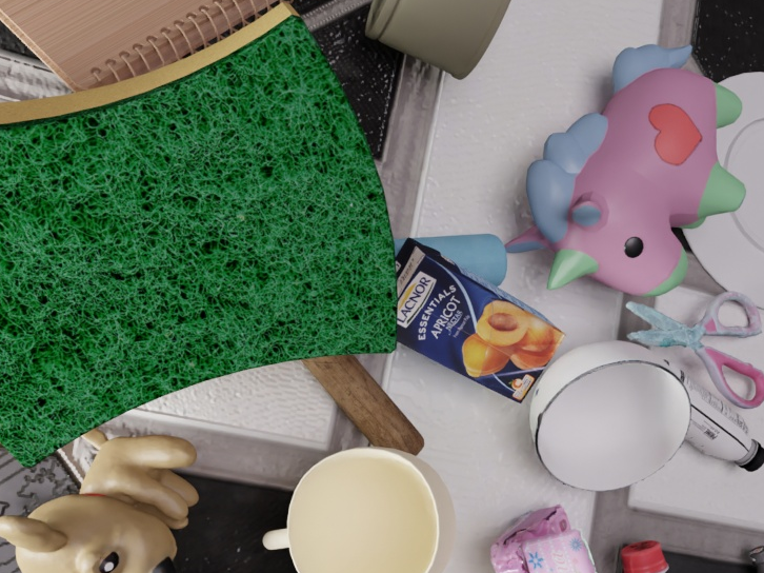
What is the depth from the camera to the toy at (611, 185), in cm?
72.1
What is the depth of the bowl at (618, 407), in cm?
69.6
